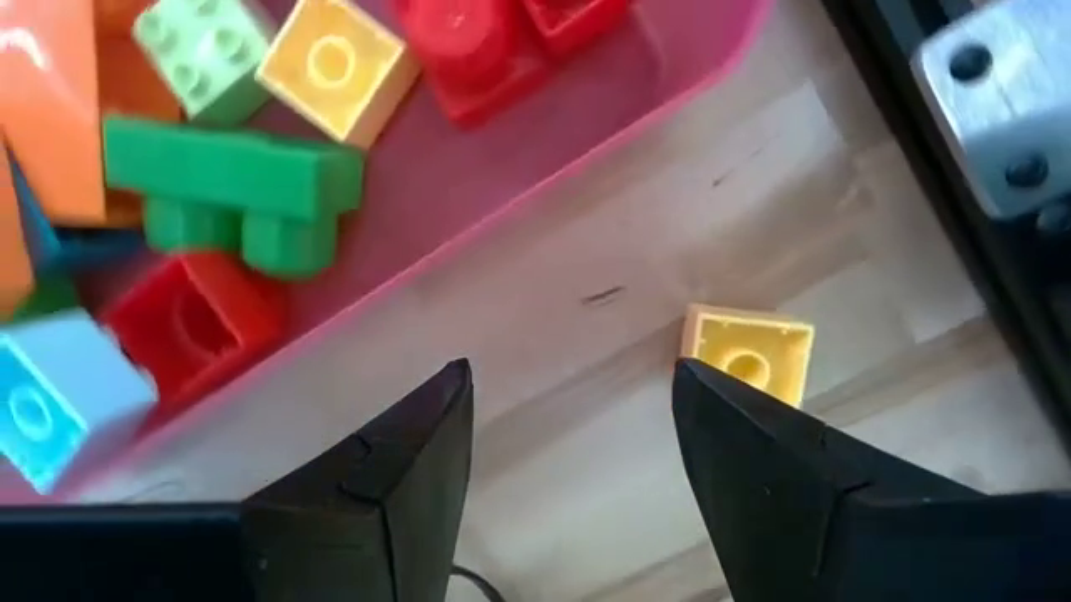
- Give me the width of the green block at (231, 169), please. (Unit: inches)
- 0.8 inches.
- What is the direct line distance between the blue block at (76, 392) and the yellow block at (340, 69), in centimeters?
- 10.7 centimeters.
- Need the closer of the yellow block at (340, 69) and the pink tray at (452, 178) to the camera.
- The yellow block.
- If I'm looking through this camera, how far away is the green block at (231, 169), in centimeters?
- 14.8 centimeters.
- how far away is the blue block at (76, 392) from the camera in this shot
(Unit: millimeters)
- 134 millimeters.
